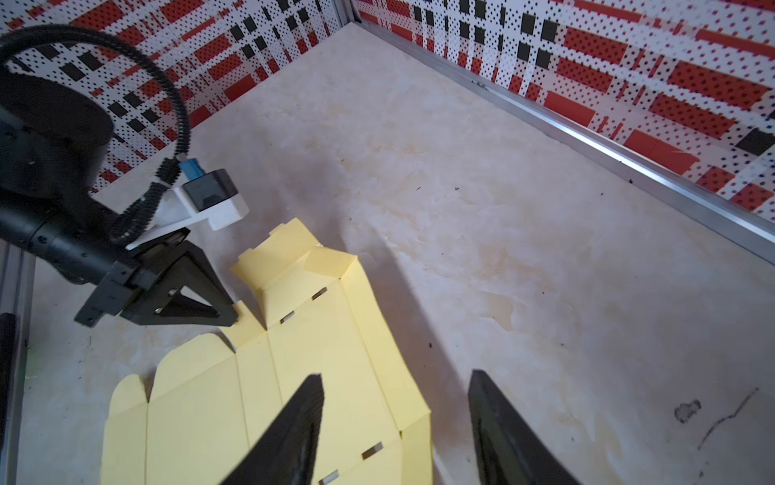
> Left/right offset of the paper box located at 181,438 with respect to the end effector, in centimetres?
Best guess: 21 cm to the left.
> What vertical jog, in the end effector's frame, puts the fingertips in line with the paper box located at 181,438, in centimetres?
Move 20 cm down.
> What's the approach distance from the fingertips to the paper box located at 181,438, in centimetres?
Around 10 cm to go.
